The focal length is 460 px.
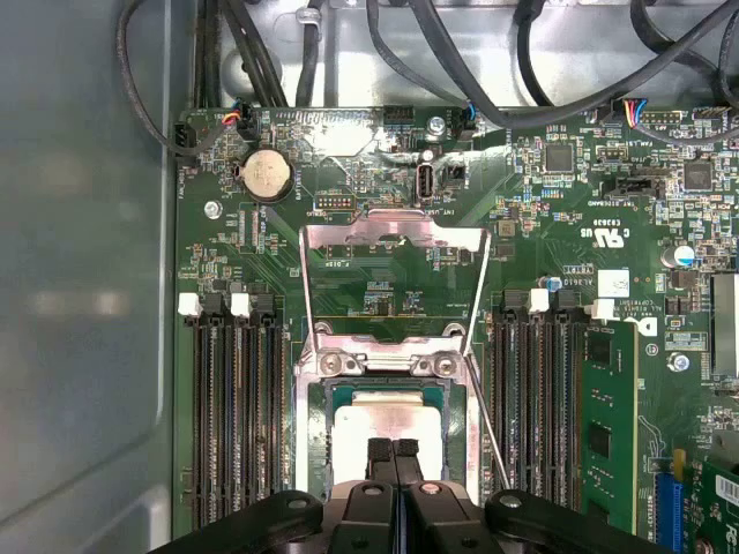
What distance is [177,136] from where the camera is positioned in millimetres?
187

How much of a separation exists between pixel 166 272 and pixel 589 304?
176 millimetres

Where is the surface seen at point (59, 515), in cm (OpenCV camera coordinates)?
(-8.7, 6.6, 12.8)

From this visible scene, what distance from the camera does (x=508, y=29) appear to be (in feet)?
0.674

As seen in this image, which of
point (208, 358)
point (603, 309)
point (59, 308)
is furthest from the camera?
point (208, 358)

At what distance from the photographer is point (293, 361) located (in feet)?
0.625

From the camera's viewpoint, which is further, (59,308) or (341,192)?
(341,192)

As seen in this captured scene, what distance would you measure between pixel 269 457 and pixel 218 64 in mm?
178

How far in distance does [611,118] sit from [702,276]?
0.250 feet

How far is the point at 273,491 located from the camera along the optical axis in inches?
7.44

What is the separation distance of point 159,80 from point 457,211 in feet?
0.436

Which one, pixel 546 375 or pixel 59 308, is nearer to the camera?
pixel 59 308

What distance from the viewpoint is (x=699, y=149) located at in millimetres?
190

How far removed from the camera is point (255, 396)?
190mm

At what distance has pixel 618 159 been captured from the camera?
191 mm

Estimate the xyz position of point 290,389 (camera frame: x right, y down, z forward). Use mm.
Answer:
(-32, 45, 190)

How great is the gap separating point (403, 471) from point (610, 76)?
193 mm

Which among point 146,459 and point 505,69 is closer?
point 146,459

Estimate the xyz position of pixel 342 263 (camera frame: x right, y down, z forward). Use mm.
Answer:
(-10, -8, 192)

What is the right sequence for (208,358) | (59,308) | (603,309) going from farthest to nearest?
(208,358) > (603,309) > (59,308)

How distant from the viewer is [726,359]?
0.596ft

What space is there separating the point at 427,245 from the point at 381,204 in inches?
1.00

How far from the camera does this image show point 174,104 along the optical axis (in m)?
0.194
